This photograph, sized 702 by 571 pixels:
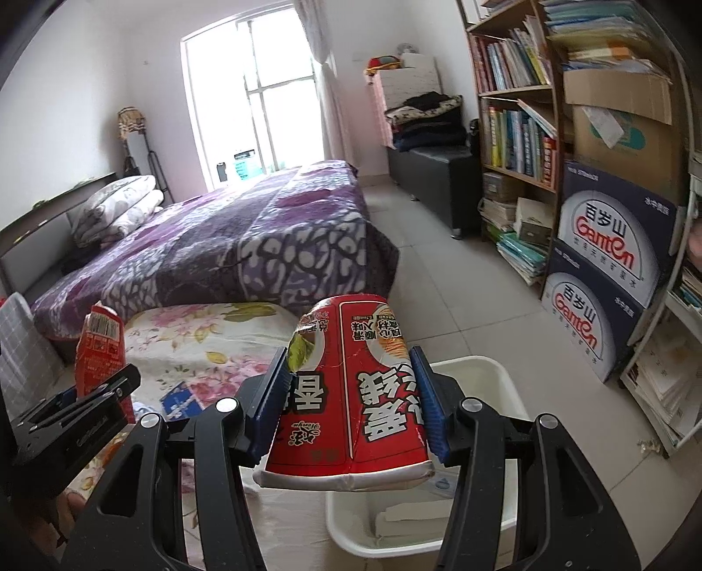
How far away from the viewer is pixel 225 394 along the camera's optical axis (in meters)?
0.335

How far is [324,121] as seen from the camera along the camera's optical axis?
6.726 feet

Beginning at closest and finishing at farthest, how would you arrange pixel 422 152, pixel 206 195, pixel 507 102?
pixel 507 102, pixel 422 152, pixel 206 195

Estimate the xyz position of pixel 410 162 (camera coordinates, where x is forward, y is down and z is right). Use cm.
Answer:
(155.0, -78.0, 37.1)

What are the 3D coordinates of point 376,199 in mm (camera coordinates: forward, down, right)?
(2003, -674, 190)

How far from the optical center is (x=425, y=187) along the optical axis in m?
1.400

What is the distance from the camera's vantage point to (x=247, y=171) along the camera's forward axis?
245.5 centimetres

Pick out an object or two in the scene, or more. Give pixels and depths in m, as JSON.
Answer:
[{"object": "flattened red noodle cup", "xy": [351, 395], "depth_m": 0.094}]

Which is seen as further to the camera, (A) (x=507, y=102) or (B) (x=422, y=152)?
(B) (x=422, y=152)

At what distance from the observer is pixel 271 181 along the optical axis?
4.425ft

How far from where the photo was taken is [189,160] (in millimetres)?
2162

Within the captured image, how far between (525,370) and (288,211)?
2.476 feet

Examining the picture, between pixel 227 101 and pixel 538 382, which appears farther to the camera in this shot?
pixel 227 101

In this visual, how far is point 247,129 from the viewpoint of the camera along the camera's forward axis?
220.3cm

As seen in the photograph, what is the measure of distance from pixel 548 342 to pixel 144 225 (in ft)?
7.479

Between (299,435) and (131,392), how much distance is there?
0.151 metres

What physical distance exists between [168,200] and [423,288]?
8.980 ft

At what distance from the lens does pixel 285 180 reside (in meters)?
1.257
